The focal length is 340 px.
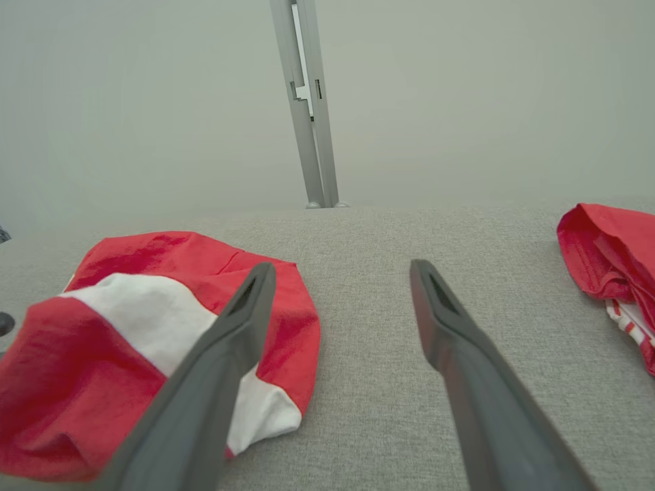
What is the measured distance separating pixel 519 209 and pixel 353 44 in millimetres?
435

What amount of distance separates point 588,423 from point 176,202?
90.4cm

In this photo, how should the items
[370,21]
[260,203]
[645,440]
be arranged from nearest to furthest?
[645,440] → [370,21] → [260,203]

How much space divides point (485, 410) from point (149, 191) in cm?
96.1

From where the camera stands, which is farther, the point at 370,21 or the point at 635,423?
the point at 370,21

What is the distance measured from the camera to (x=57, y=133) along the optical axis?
2.708ft

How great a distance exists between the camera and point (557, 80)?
0.586m

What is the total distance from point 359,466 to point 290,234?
261 millimetres

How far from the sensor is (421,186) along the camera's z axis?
73.3 cm

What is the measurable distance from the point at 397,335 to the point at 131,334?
0.554ft

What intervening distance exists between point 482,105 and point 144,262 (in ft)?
2.059

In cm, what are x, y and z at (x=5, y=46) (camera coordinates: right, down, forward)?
(-73.4, -45.6, 72.9)

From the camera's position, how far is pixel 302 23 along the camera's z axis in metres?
0.612

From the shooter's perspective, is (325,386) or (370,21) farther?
(370,21)

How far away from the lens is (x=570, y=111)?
1.996ft

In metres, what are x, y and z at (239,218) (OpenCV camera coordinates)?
(-0.121, -0.037, 0.469)

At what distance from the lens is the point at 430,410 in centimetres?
19.6

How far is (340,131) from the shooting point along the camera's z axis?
70.0 centimetres

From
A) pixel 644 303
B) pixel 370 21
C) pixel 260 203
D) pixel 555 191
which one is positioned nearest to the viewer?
pixel 644 303

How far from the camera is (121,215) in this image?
927 millimetres

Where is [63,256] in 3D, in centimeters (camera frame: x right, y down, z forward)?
(-34.9, 1.4, 44.1)

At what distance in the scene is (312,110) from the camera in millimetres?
690
